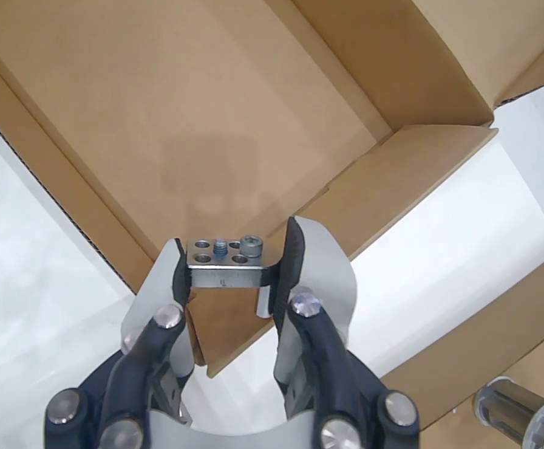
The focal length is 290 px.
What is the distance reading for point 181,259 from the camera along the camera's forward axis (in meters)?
0.109

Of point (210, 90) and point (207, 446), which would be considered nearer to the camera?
point (207, 446)

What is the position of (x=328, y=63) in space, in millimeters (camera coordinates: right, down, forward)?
(44, -124, 226)

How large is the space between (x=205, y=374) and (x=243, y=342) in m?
0.088

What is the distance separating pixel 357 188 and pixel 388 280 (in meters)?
0.083

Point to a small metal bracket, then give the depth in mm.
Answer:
(227,263), 114 mm

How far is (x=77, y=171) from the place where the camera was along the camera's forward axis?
0.197 metres

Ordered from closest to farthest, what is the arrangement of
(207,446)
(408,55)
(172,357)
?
(207,446) → (172,357) → (408,55)

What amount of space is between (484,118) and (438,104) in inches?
1.10

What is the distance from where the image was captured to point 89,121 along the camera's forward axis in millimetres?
198

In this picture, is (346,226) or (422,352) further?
(422,352)

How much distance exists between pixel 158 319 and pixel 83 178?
0.167m

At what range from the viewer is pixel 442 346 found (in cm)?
23.6

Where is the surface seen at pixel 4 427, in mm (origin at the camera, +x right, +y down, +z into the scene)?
(-205, 157, 193)

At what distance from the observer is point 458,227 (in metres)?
0.247

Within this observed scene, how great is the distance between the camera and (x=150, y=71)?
20.5cm

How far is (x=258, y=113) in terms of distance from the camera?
0.220m

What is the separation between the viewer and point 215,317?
0.575 ft
